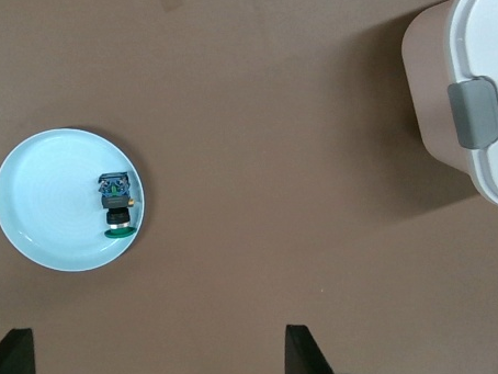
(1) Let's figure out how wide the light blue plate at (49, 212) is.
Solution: Something like 183 mm.
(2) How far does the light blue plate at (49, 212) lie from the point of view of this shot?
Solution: The camera is 543 mm from the light blue plate at (49, 212).
